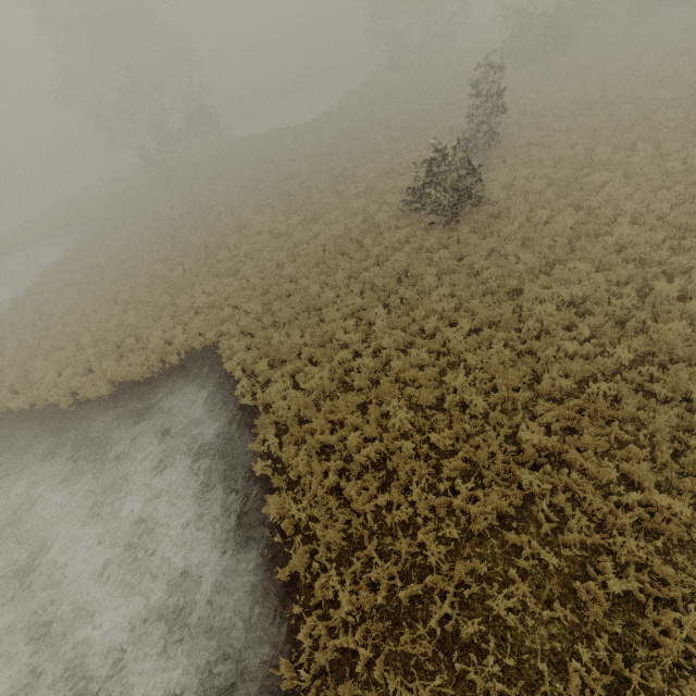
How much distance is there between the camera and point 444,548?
6441mm

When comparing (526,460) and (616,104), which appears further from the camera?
(616,104)

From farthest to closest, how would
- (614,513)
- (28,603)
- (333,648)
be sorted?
(28,603) → (614,513) → (333,648)

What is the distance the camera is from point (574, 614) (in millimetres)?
5562

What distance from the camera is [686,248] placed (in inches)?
395

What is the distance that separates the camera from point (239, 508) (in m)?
8.61

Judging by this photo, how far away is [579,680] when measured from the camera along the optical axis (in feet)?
15.6

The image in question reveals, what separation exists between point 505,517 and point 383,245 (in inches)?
431

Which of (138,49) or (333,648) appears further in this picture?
(138,49)

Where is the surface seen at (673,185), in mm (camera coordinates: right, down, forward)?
(11575, -5778, 12367)

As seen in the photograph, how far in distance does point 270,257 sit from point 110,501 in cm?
1188

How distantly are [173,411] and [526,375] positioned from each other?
10881 millimetres

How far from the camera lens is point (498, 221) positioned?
13914 mm

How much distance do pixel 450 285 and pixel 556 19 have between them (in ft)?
97.4

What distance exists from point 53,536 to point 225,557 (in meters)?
5.80

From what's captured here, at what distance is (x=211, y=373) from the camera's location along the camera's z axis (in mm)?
12594

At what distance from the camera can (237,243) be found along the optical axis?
19906 mm

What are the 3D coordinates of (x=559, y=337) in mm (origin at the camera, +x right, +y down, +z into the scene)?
(5470, -267, 9000)

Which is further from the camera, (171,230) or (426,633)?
(171,230)

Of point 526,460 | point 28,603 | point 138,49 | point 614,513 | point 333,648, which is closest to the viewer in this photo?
point 333,648
